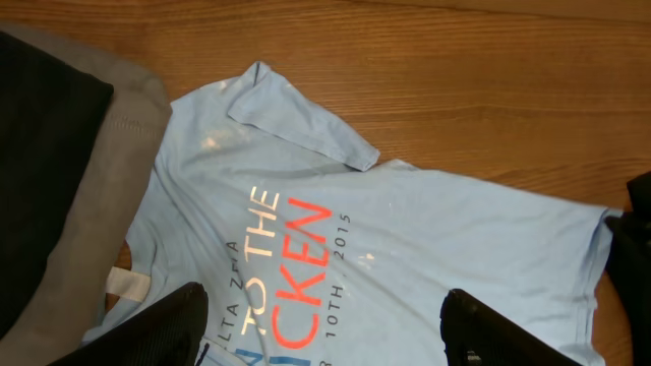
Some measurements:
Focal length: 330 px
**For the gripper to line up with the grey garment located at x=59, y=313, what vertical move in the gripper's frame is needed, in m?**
That's 0.149 metres down, gripper frame.

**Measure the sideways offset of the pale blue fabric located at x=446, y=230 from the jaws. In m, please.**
Should be 0.167 metres right.

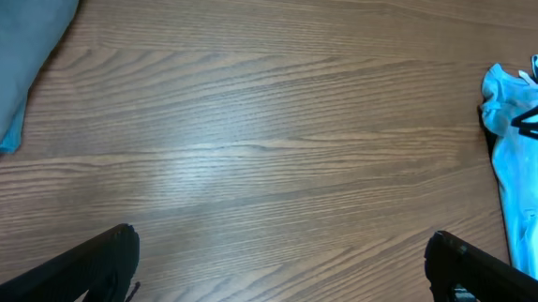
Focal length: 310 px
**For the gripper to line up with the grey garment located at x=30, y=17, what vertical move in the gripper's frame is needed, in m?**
That's 0.047 metres up, gripper frame.

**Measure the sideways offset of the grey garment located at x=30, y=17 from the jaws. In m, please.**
Should be 0.230 metres left.

